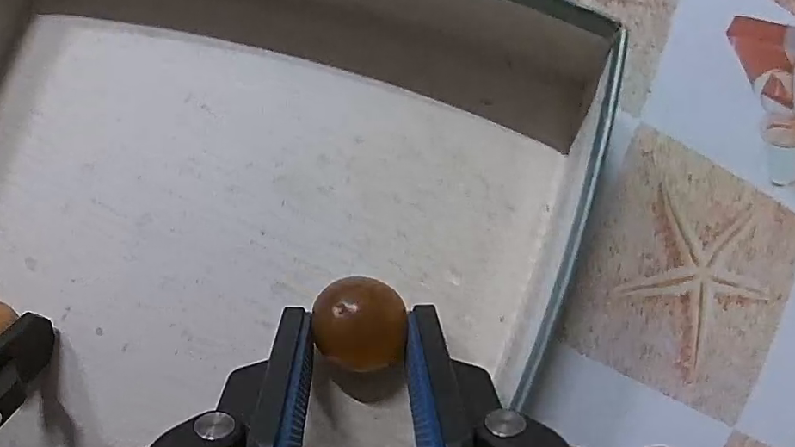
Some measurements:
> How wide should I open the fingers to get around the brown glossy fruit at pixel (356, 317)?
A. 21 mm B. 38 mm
A. 21 mm
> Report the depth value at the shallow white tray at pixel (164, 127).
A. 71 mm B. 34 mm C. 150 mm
C. 150 mm
